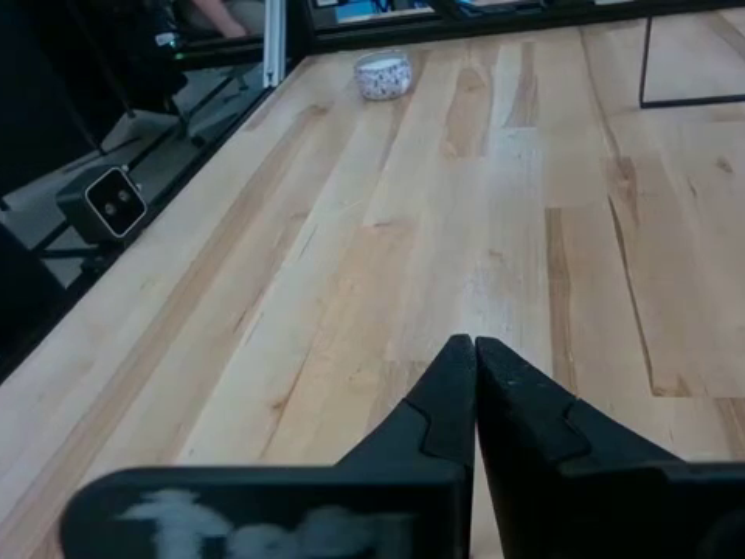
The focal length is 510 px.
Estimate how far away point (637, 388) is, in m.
0.23
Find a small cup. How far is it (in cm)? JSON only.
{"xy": [384, 72], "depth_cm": 52.8}
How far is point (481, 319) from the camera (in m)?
0.28
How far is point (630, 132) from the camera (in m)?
0.41
